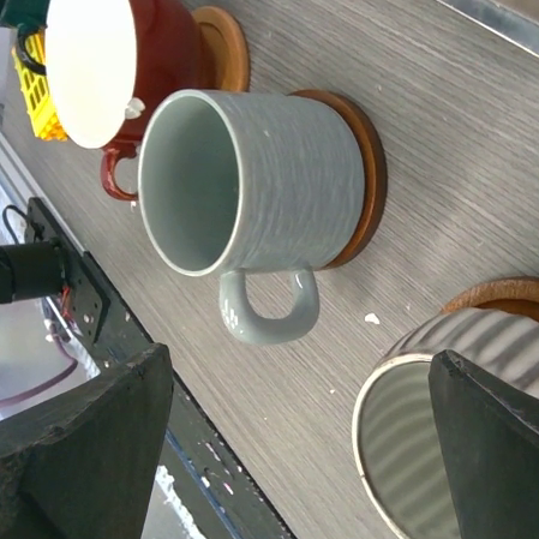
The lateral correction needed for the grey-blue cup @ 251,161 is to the left.
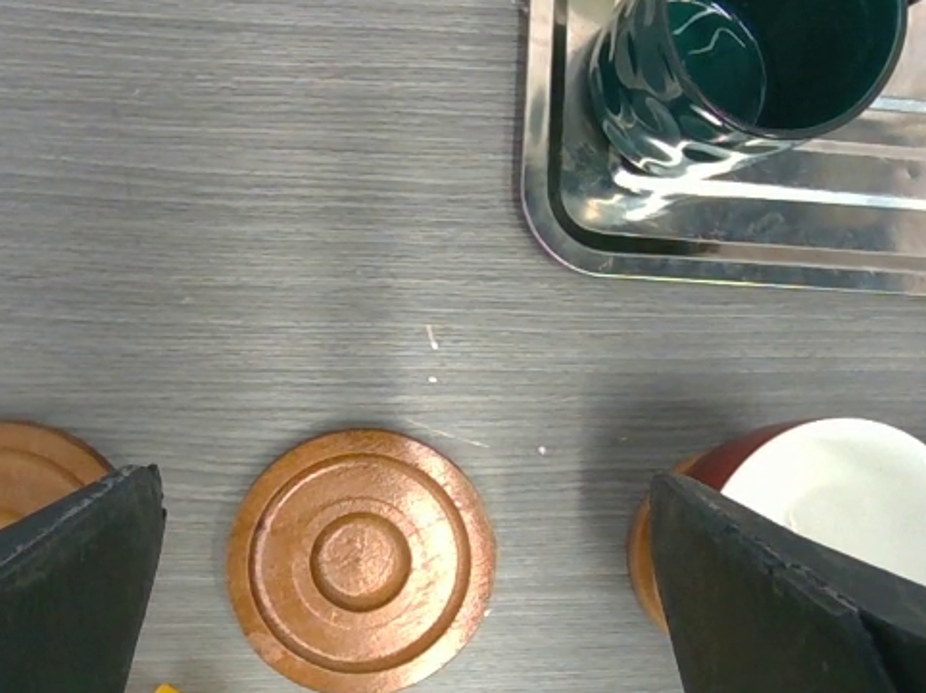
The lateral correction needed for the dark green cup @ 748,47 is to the right.
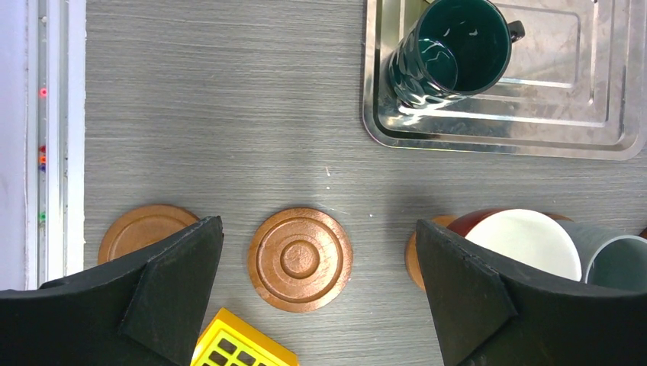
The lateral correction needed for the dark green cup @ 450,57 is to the right.
